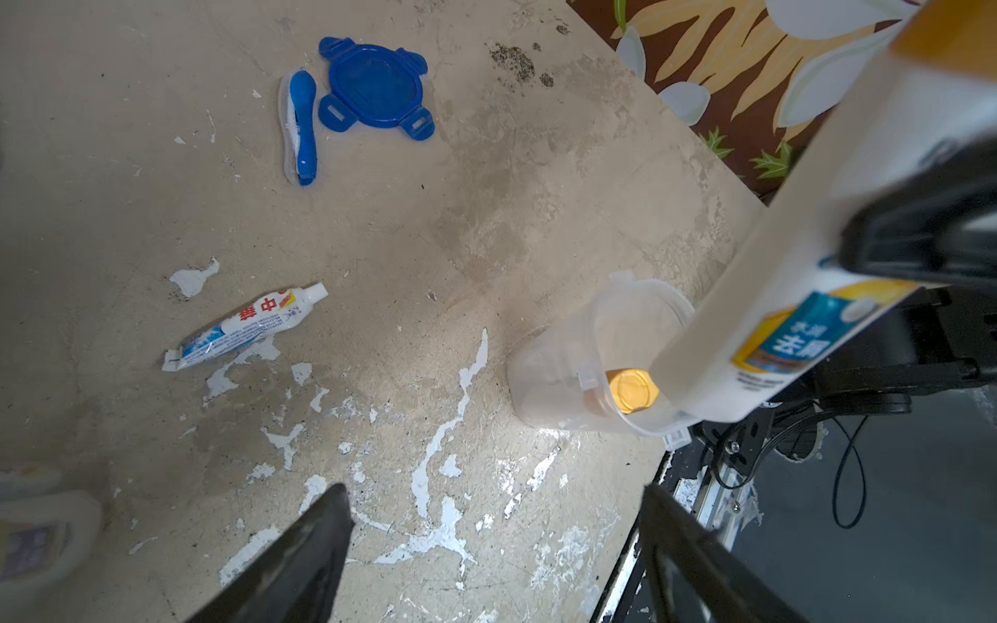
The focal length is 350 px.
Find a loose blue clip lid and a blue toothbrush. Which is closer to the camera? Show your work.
Loose blue clip lid: pixel (374, 85), depth: about 33.8 cm
Blue toothbrush: pixel (301, 126), depth: about 29.5 cm
Compare the depths: 29.5 < 33.8
Closer: blue toothbrush
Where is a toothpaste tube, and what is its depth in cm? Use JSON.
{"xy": [252, 327], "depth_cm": 23.9}
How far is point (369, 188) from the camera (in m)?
0.31
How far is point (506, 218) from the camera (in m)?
0.35
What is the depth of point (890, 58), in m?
0.08
